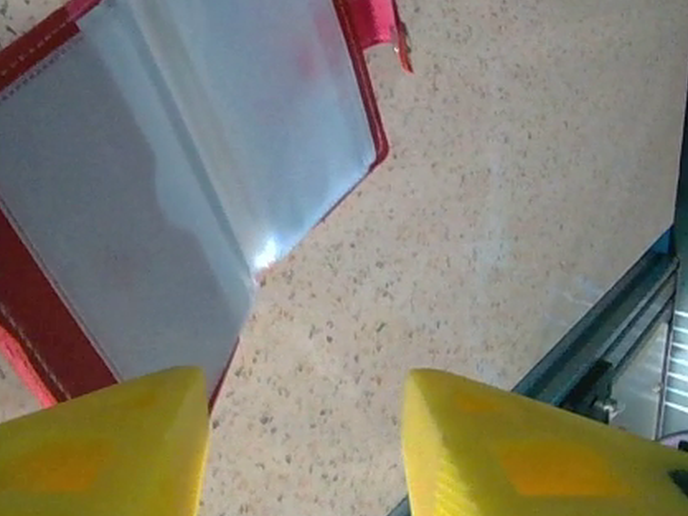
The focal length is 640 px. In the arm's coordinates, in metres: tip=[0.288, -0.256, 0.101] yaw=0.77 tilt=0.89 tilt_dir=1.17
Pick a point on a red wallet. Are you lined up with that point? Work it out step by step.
Red wallet: at (147, 58)
Spot straight below the gripper: (24, 266)
Gap right in the image ~ 0.028 m
Gap up in the image ~ 0.049 m
Image right, in the arm's axes = (cos(yaw), sin(yaw)) = (cos(0.77), sin(0.77)) = (0.718, 0.696)
Image up, in the arm's axes = (-sin(yaw), cos(yaw)) = (-0.696, 0.718)
Move = gap right * image right + gap up * image up = 0.028 * (0.718, 0.696) + 0.049 * (-0.696, 0.718) = (-0.014, 0.055) m
Target = tip + move = (0.288, -0.256) + (-0.014, 0.055) = (0.274, -0.201) m
Length of the move = sqrt((-0.014)**2 + 0.055**2) = 0.057 m
Lined up (within 0.02 m)? 0.057 >= 0.02, so no
